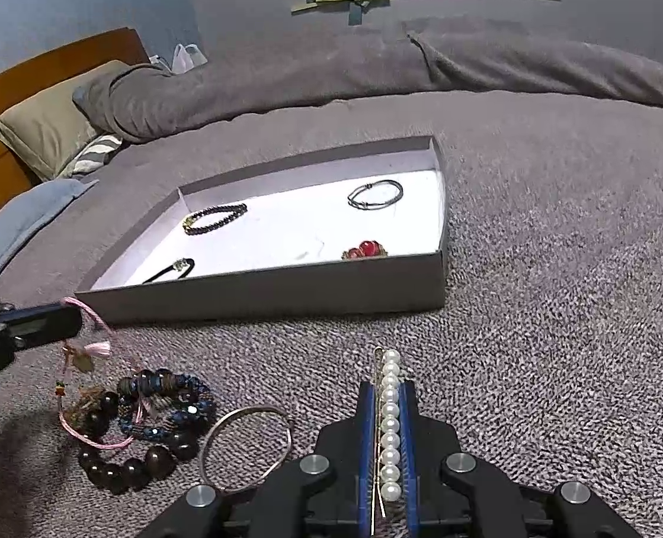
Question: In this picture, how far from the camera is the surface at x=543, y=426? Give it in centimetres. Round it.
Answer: approx. 11 centimetres

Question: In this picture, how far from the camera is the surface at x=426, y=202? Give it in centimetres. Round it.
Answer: approx. 28 centimetres

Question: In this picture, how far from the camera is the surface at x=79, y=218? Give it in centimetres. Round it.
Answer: approx. 58 centimetres

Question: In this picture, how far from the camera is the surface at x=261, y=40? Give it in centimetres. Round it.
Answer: approx. 204 centimetres

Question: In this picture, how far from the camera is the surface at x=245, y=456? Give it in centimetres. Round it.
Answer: approx. 14 centimetres

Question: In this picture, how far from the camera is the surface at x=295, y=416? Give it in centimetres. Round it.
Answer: approx. 15 centimetres

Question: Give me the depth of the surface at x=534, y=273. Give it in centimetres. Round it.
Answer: approx. 18 centimetres

